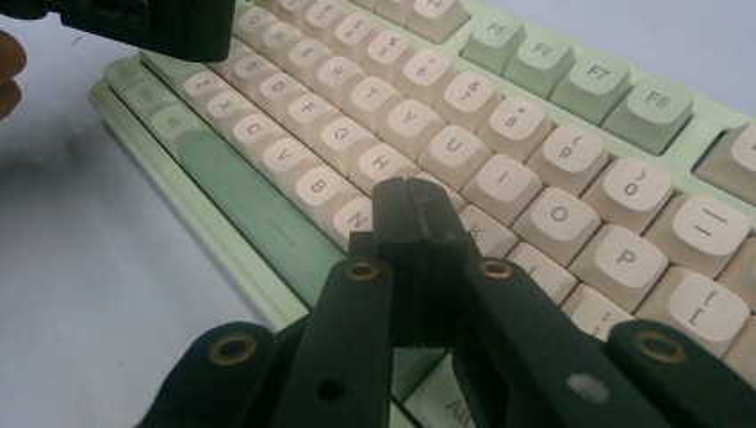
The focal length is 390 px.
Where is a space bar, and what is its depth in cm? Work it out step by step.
Pixel: (300, 254)
Opposite edges: (240, 231), (277, 193)
Span in pixels = √((277 - 240)² + (231 - 193)²) = 53 px
Actual span ≈ 1.7 cm
Distance from the camera = focal length × actual span / span in pixels = 390 × 1.7 / 53 = 12.5 cm
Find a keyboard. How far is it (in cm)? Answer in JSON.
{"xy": [591, 164], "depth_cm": 10.9}
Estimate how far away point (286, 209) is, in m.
0.124
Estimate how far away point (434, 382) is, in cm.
9.2
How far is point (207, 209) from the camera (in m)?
0.134
